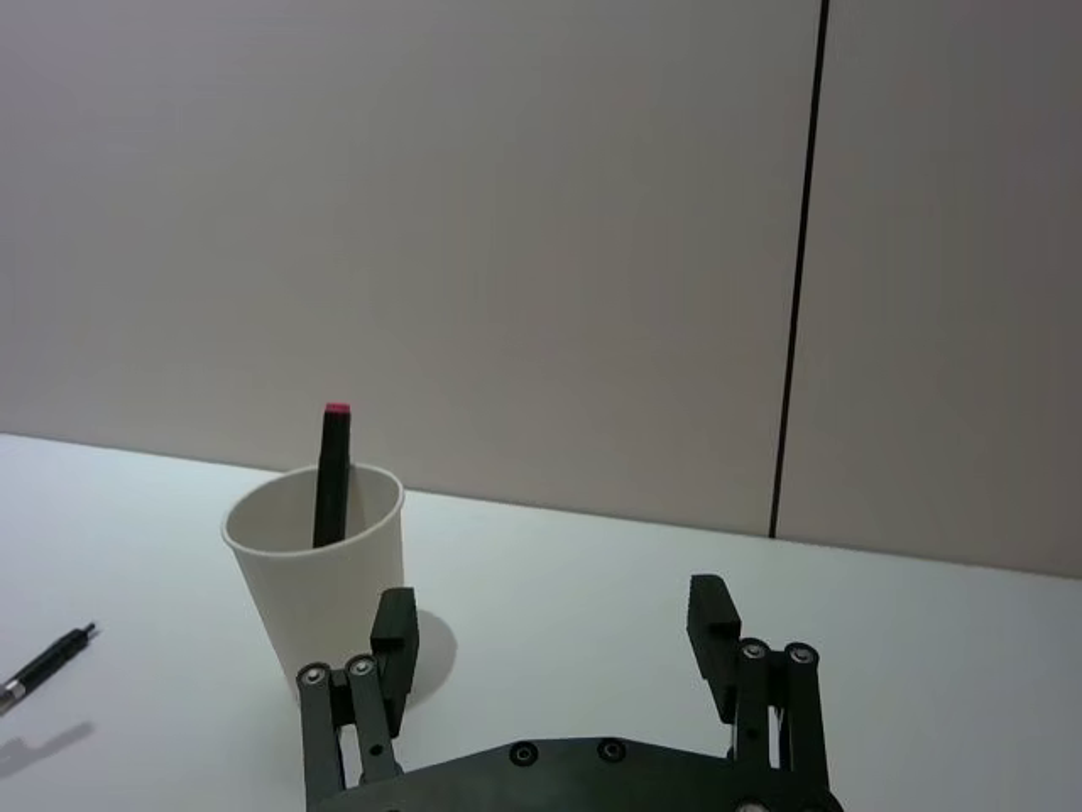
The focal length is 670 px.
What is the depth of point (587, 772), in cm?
11.0
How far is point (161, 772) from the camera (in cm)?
33.0
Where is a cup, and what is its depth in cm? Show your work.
Location: (320, 567)
Opposite edges: (253, 599), (401, 533)
Apparent size = sqrt((401 - 253)^2 + (599 - 533)^2) = 162 px
True size: about 7.6 cm
Distance from the camera = focal length * true size / apparent size = 670 * 7.6 / 162 = 31.4 cm
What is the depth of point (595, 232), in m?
0.44
